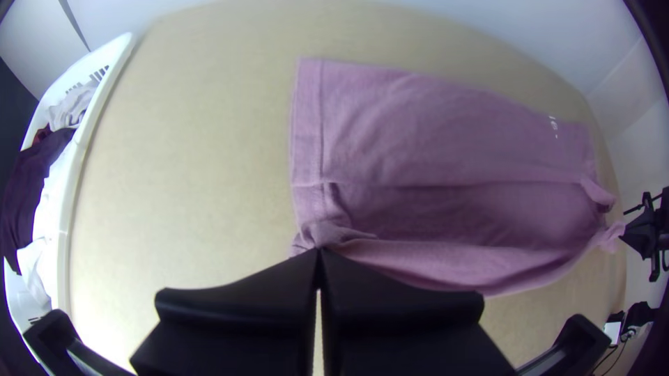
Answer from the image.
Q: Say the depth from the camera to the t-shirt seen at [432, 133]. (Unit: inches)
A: 8.4
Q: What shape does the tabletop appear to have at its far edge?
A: The far edge of the tabletop looks curved in this view.
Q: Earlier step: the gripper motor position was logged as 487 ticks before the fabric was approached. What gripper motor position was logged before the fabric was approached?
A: The logged gripper motor position was 487 ticks.
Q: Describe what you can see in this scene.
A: A pinkish-purple piece of fabric lies partly folded on a beige tabletop, with a dark gripper in front of it. On the left is a white basket holding dark and white cloth items. Part of another dark robotic device is visible at the right edge.
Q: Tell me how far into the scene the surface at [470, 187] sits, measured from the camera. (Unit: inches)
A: 7.8
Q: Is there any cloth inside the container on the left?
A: Yes, there is cloth inside it.
